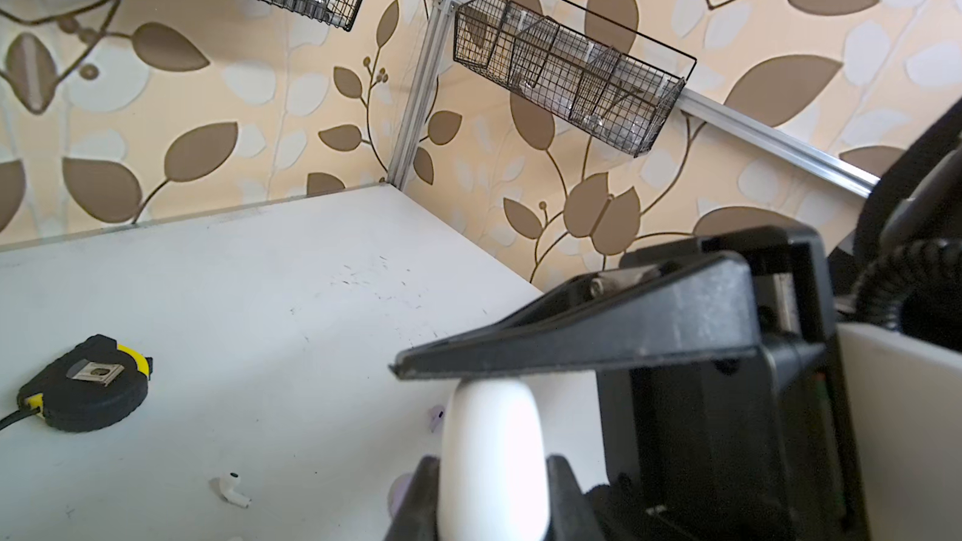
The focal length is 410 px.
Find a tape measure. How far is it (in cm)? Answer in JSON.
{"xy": [89, 389], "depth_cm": 33.2}
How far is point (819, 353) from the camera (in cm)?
9.8
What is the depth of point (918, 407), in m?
0.086
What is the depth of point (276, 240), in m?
0.625
